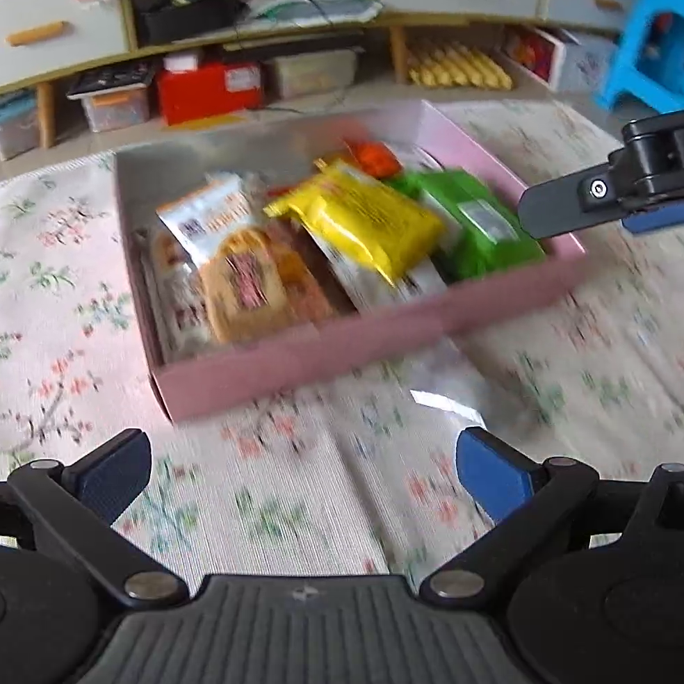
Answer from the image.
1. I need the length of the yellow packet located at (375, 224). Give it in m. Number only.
0.076
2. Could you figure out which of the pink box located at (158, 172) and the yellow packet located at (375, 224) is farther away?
pink box
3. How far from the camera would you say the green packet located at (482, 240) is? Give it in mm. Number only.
271
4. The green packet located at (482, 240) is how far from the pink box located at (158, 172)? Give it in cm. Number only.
22.1
